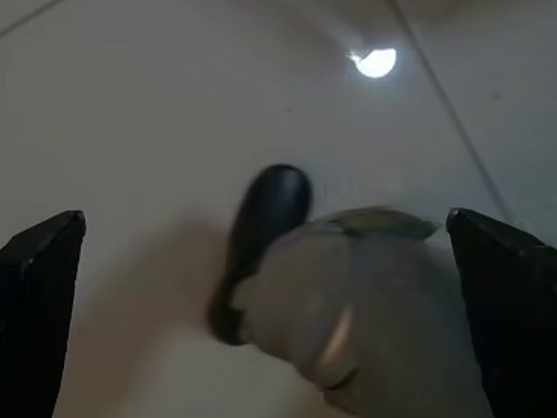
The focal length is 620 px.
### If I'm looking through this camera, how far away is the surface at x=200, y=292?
Its depth is about 0.68 m.

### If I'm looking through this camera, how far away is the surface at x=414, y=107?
Its depth is about 0.68 m.

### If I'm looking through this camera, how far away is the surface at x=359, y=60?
Its depth is about 0.67 m.

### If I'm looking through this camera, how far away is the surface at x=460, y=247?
Its depth is about 0.11 m.

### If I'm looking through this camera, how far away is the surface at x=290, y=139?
Its depth is about 0.67 m.

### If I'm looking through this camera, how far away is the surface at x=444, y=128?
Its depth is about 0.69 m.

